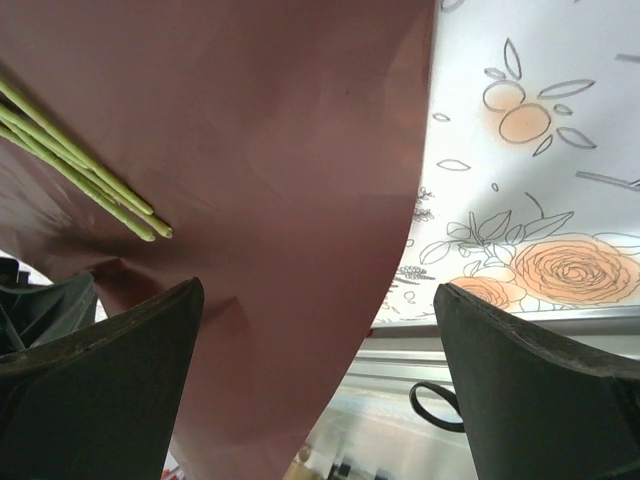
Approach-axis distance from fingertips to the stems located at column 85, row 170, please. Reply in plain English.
9.6 cm along the approach axis.
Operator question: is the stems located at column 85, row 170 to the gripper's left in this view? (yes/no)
yes
